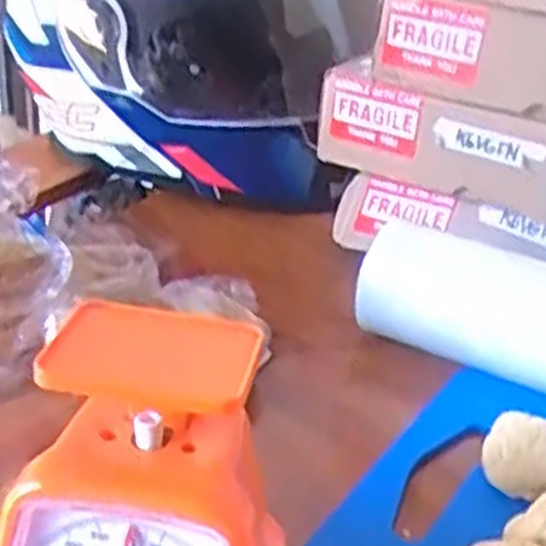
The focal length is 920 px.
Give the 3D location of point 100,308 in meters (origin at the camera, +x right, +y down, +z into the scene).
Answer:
(-0.067, 0.014, 0.360)

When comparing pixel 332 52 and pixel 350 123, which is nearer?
pixel 350 123

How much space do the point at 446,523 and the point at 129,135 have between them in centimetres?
46.0

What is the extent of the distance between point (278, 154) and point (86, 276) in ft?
1.015

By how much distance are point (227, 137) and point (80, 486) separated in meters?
0.514

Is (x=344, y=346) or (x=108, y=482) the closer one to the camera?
(x=108, y=482)

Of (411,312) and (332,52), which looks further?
(332,52)

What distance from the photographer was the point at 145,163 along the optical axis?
2.670 ft

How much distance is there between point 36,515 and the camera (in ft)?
1.104

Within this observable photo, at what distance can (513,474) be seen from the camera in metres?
0.490

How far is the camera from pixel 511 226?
71.5 centimetres

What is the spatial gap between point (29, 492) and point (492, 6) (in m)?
0.473

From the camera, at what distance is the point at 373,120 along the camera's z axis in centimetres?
73.2

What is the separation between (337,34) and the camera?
2.755 ft

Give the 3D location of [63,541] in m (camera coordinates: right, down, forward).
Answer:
(-0.080, 0.103, 0.343)

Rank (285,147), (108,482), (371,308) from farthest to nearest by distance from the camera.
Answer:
(285,147) → (371,308) → (108,482)

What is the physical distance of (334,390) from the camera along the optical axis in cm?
63.6

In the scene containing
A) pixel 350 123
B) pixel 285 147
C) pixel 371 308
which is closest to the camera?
pixel 371 308

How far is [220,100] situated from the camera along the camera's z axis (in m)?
0.852

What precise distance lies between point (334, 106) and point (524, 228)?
0.178 meters

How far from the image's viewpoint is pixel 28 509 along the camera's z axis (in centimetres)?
33.5

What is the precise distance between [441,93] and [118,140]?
291 mm

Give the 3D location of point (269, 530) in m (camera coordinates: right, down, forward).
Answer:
(-0.001, 0.120, 0.419)
